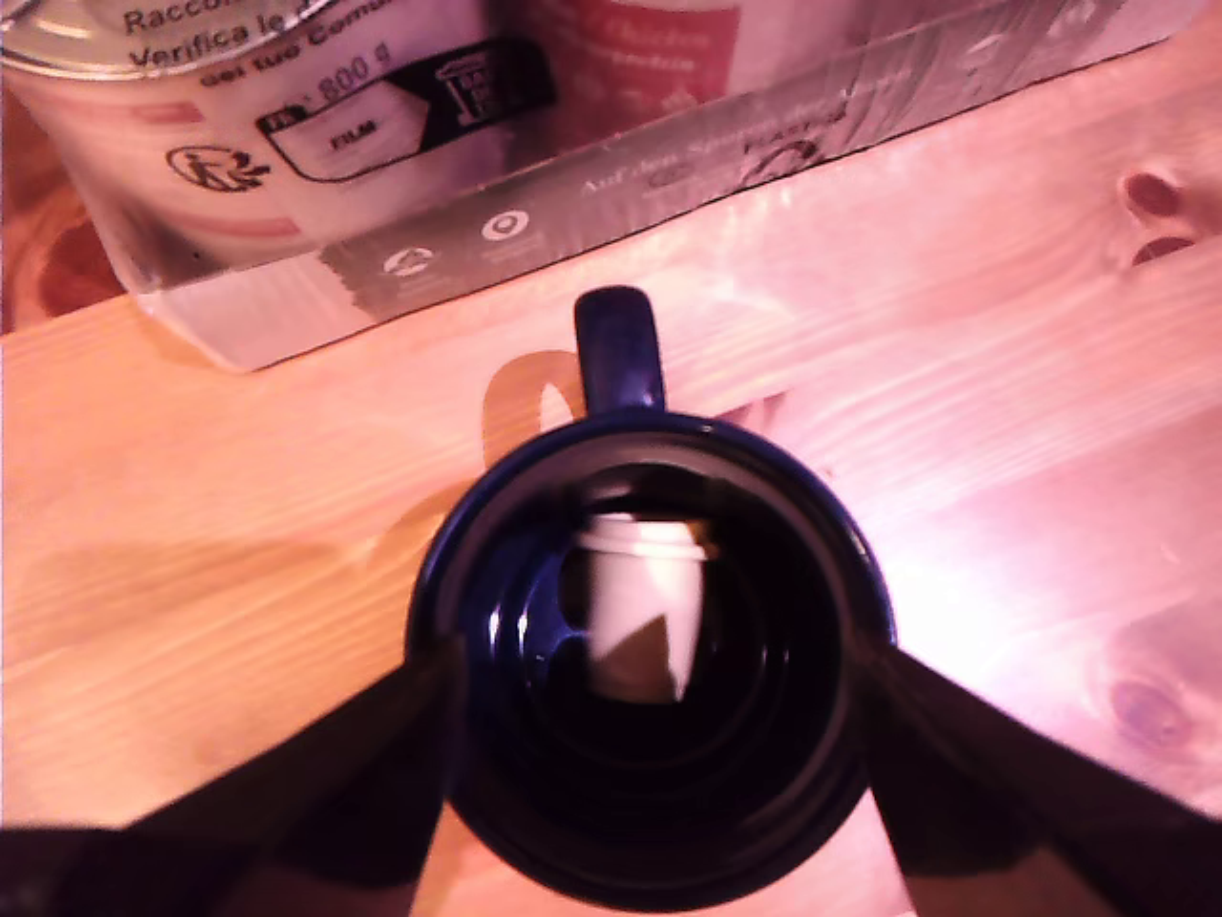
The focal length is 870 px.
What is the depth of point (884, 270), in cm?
25.4
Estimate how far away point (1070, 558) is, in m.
0.24
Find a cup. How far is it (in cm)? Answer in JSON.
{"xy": [619, 354], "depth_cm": 16.2}
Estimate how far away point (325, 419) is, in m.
0.25
